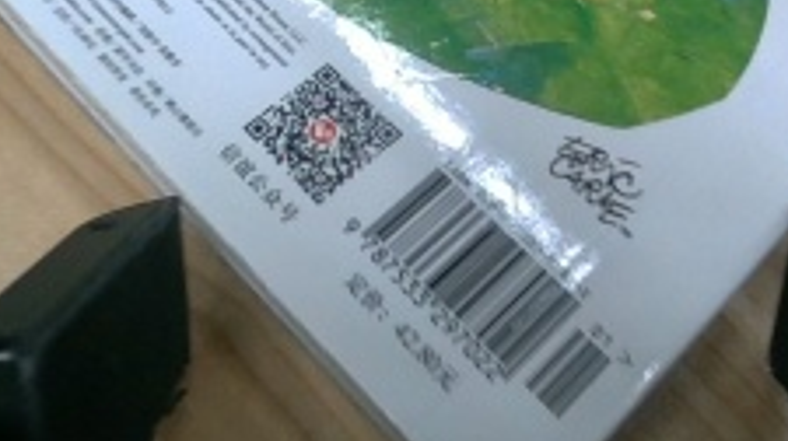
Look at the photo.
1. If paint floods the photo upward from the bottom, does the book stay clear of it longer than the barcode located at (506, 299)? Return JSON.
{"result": "yes"}
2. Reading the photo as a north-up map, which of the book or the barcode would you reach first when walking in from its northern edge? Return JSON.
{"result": "the book"}
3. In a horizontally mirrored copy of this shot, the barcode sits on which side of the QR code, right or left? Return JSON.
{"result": "left"}
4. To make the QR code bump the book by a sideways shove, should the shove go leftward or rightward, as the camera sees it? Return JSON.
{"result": "rightward"}
